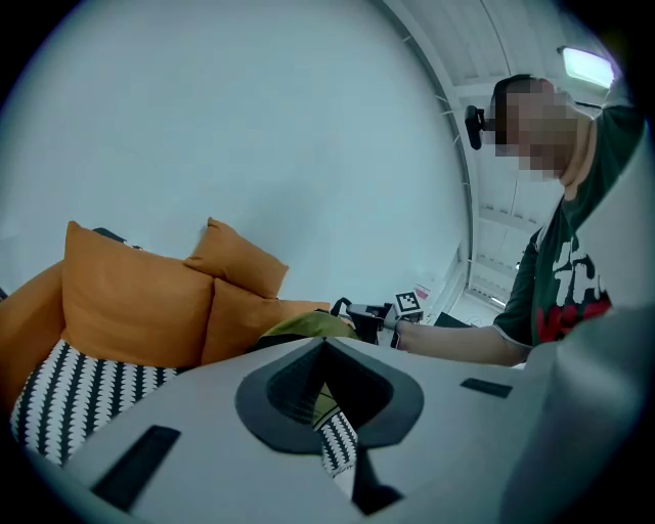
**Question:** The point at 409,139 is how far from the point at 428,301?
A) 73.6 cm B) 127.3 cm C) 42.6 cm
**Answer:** B

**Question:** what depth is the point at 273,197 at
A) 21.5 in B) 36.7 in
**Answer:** A

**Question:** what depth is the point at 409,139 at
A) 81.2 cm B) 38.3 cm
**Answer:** A

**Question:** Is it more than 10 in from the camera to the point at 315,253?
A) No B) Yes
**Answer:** B

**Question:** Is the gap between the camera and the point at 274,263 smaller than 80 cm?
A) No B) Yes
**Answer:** B

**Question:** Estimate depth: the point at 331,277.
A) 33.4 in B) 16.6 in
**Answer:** A

